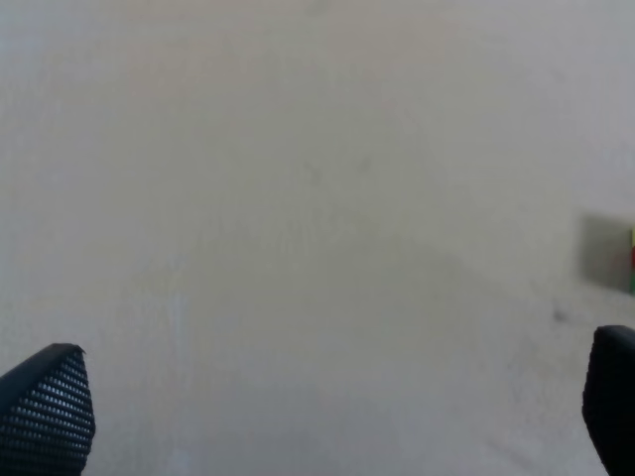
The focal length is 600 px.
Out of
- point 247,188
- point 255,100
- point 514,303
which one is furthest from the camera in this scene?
point 255,100

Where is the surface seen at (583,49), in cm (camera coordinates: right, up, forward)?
(23.0, 16.6, 53.3)

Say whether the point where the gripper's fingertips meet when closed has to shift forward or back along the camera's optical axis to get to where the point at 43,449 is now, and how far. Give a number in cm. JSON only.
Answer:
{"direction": "back", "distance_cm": 1.8}

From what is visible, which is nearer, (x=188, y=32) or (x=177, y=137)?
(x=177, y=137)

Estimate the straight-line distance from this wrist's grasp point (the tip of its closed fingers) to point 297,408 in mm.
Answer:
254

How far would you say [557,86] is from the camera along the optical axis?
0.508m

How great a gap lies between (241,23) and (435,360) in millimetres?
353

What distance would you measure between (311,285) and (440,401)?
111 millimetres

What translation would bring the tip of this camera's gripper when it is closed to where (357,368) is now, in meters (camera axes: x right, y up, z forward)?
(0.019, -0.052, 0.256)

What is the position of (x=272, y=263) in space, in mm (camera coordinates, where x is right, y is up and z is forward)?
(-33, -17, 417)

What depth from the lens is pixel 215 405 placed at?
1.194 feet

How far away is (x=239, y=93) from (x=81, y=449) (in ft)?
1.382

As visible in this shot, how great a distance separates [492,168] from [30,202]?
34.3cm

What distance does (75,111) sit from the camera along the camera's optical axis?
49.3 centimetres

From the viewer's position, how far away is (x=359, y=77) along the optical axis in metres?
0.515

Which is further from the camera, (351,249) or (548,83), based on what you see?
(548,83)

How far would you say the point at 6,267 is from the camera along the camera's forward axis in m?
0.415

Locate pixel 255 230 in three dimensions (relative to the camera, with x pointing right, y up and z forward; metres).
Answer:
(-0.046, 0.006, 0.431)

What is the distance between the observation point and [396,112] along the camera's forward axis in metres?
0.493

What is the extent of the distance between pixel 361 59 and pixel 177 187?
0.199 metres

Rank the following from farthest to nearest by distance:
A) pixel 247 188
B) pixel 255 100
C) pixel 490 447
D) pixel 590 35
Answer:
1. pixel 590 35
2. pixel 255 100
3. pixel 247 188
4. pixel 490 447

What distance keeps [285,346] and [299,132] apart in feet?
0.597

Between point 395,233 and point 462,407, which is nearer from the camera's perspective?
point 462,407

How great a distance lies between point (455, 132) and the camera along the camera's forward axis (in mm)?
482

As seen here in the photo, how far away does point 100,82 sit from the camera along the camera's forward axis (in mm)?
511

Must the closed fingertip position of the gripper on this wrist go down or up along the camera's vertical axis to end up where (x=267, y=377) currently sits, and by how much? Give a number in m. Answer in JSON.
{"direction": "down", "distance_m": 0.057}

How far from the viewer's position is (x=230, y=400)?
14.40 inches
